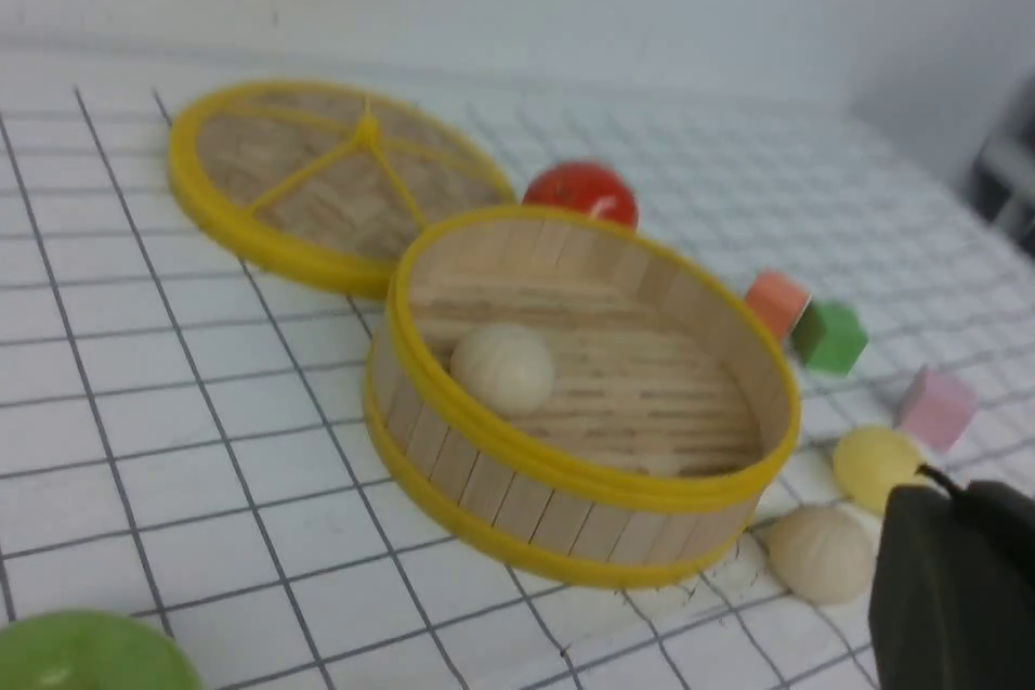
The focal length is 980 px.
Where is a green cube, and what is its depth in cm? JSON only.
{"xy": [829, 336], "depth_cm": 64.4}
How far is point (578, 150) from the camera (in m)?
0.818
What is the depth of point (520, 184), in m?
0.731
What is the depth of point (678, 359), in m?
0.565
